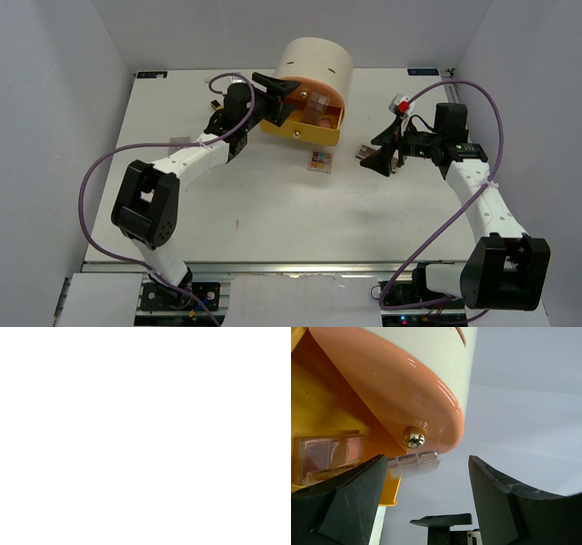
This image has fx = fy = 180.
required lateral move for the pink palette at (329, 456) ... left
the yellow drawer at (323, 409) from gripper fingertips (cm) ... 13.4
